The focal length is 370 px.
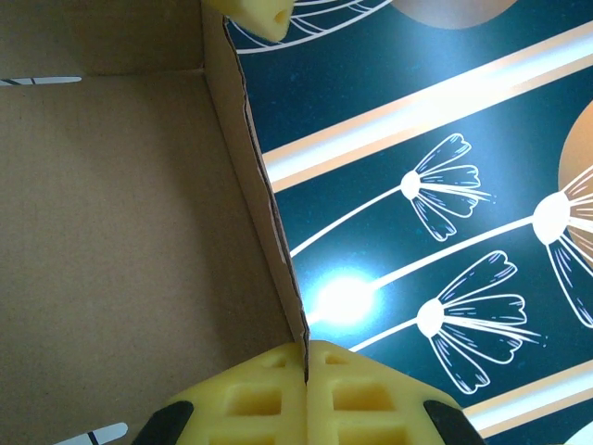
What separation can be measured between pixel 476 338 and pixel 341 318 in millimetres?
155

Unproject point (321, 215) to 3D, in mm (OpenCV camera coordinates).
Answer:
(28, -12, 396)

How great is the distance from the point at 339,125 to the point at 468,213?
0.170 meters

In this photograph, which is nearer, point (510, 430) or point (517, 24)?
point (517, 24)

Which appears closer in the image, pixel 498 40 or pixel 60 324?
pixel 60 324

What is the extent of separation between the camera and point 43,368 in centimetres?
12.7

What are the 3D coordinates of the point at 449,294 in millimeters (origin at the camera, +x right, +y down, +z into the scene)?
(171, 75, 405)

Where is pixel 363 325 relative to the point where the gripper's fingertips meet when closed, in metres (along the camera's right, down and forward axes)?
(0.073, 0.076, 0.314)

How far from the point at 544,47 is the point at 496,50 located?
5.1cm

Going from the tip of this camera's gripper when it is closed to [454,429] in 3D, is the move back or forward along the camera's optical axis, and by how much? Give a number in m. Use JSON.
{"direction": "back", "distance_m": 0.038}

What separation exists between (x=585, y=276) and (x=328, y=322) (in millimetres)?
290

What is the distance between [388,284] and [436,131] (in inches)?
6.80

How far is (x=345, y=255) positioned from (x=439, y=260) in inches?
4.12

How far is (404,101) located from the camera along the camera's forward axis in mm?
387

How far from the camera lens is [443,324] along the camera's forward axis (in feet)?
1.336

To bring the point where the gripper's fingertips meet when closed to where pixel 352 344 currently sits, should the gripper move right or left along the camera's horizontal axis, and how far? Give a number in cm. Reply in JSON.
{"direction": "right", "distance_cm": 6.1}

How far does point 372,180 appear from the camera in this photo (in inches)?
15.50

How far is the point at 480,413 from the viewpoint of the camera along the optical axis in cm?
41.6

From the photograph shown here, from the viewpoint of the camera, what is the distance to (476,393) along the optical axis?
414 mm

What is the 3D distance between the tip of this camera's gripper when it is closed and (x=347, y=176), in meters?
0.317

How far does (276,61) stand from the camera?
38.2cm

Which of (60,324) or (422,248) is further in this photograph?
(422,248)

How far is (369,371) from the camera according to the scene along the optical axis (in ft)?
0.240

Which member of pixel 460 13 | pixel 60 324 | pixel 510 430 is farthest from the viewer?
pixel 510 430

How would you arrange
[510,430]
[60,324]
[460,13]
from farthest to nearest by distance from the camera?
[510,430] > [460,13] > [60,324]

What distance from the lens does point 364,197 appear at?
0.395 meters

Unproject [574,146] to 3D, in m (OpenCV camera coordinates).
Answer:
(0.301, -0.086, 0.392)
